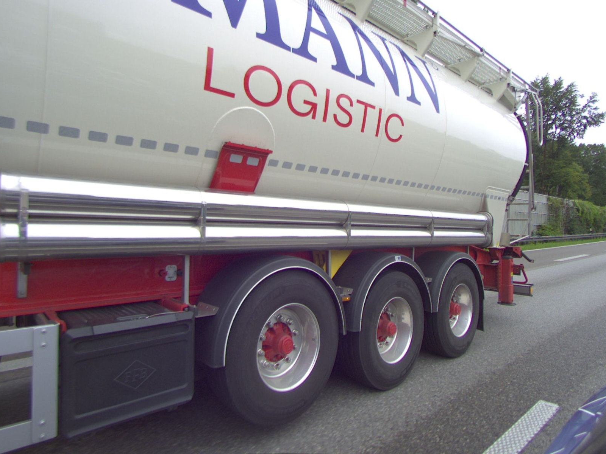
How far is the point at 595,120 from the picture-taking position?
193ft

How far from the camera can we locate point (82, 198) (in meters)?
2.06

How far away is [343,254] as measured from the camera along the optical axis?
3.69m

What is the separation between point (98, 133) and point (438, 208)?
3719mm

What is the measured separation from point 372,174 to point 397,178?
0.49 m

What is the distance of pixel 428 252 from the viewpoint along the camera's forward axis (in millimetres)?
4264

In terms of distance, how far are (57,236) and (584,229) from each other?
55.8 meters

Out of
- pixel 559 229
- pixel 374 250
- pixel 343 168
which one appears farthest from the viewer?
pixel 559 229

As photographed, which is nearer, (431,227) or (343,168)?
(343,168)

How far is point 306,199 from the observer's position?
306 centimetres

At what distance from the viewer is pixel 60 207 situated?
205 centimetres

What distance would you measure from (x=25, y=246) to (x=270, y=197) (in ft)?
4.49

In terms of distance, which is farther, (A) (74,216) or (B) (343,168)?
(B) (343,168)

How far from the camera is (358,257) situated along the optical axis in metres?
3.60

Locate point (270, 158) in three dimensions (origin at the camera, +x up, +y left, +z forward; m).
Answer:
(0.47, 0.23, 2.66)

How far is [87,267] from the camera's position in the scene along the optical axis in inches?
86.3

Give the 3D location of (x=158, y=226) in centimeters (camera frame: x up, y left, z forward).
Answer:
(1, 153, 394)

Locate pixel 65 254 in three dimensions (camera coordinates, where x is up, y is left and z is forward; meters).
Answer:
(-0.15, 1.38, 2.13)

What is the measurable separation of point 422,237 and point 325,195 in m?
1.20

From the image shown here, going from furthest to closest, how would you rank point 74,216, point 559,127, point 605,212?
1. point 559,127
2. point 605,212
3. point 74,216

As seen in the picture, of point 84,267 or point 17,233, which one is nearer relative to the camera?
point 17,233

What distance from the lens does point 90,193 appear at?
2.06 meters

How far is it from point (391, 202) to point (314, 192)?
109 centimetres
